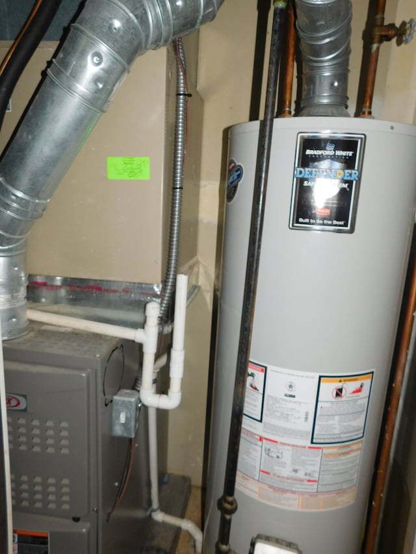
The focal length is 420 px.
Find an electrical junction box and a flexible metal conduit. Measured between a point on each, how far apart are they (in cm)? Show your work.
Electrical junction box: at (125, 413), depth ≈ 101.3 cm
Flexible metal conduit: at (177, 182), depth ≈ 106.9 cm
Gap across the image ≈ 57.8 cm
Depth gap = 106.9 - 101.3 = 5.6 cm
Straight-line distance = √(gap across the image² + depth gap²) = √(57.8² + 5.6²) = 58.1 cm
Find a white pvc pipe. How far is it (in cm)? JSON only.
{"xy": [174, 358], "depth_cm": 106.2}
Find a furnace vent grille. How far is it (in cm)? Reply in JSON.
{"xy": [38, 435], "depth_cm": 95.2}
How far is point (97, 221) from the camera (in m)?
1.048
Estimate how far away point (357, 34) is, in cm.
126.2
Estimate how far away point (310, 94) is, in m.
1.052
